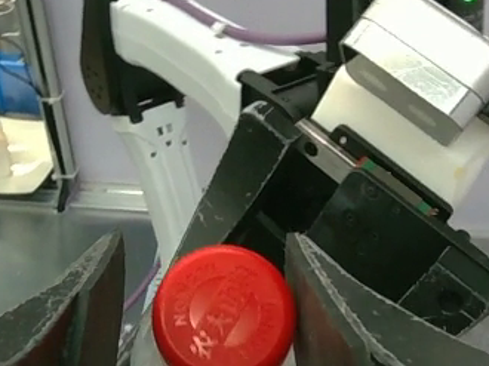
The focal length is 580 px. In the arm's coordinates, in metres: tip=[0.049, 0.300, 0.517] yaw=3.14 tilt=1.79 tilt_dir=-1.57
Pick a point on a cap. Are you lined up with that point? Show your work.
Cap: pixel (224, 319)
Going straight down, the gripper lands: below the picture
Error right in the picture: about 0.004 m
Error up in the picture: about -0.028 m (measured in the arm's xy plane; from this camera angle, the point appears above the landing spot)
Picture right, in the arm's axes = (cos(yaw), sin(yaw)) = (cos(3.14), sin(3.14)) = (-1.000, 0.002)
Picture up, in the arm's axes = (-sin(yaw), cos(yaw)) = (-0.002, -1.000)
Move = error right * picture right + error up * picture up = 0.004 * (-1.000, 0.002) + (-0.028) * (-0.002, -1.000) = (-0.004, 0.028) m
Target = tip + move = (0.049, 0.300) + (-0.004, 0.028) = (0.045, 0.328) m
Distance to move = sqrt((-0.004)^2 + 0.028^2) = 0.028 m
Lined up (within 0.02 m)? 0.028 >= 0.02, so no
